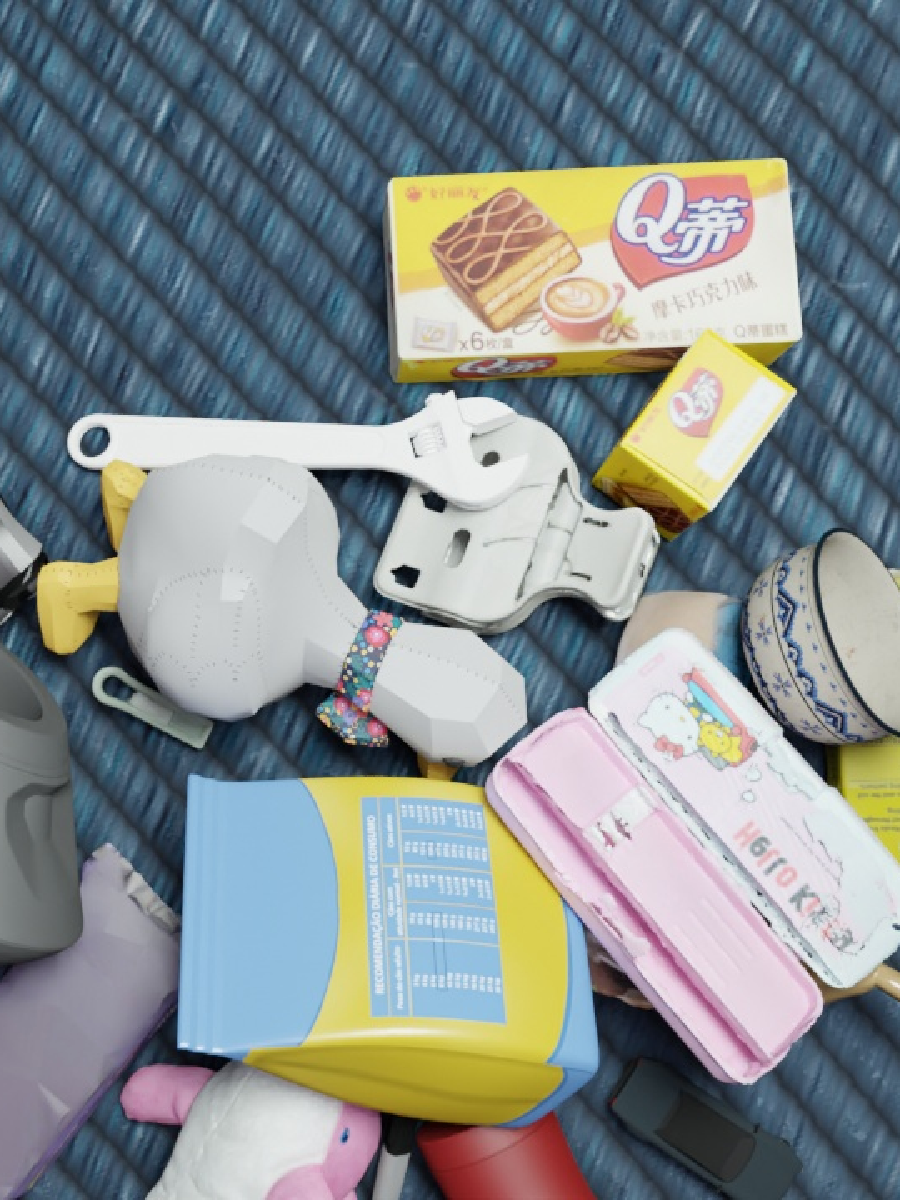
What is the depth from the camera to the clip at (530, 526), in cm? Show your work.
Opposite edges: (406, 487), (645, 584)
Real size across the view ≈ 14.9 cm
Size in the image = √((645 − 406)² + (584 − 487)²) = 258 px
Focal length ≈ 1530 px
Distance from the camera = focal length × real size ÷ size in the image = 1530 × 14.9 ÷ 258 = 88.4 cm
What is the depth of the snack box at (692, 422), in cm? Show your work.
Opposite edges: (740, 347), (623, 506)
Real size across the view ≈ 11.1 cm
Size in the image = √((740 − 623)² + (506 − 347)²) = 197 px
Distance from the camera = focal length × real size ÷ size in the image = 1530 × 11.1 ÷ 197 = 86.2 cm
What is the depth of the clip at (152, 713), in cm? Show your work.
Opposite edges: (92, 677), (210, 736)
Real size across the view ≈ 7.7 cm
Size in the image = √((210 − 92)² + (736 − 677)²) = 132 px
Distance from the camera = focal length × real size ÷ size in the image = 1530 × 7.7 ÷ 132 = 89.2 cm
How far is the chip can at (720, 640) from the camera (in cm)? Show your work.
Opposite edges: (682, 589), (645, 1010)
Real size across the view ≈ 23.8 cm
Size in the image = √((682 − 645)² + (1010 − 589)²) = 423 px
Distance from the camera = focal length × real size ÷ size in the image = 1530 × 23.8 ÷ 423 = 86.1 cm
